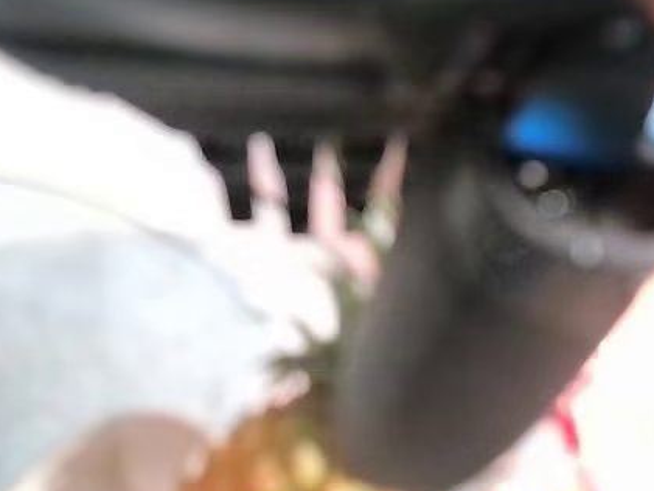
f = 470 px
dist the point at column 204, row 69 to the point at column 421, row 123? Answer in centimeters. 2.7 cm
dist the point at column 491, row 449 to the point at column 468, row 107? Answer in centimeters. 6.1 cm
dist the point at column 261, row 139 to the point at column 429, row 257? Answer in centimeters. 3.4 cm
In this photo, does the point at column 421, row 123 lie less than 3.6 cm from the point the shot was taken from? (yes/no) no
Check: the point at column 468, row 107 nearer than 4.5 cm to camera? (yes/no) no
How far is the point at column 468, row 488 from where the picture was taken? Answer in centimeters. 9.4 cm
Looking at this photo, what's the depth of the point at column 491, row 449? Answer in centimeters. 8.3 cm
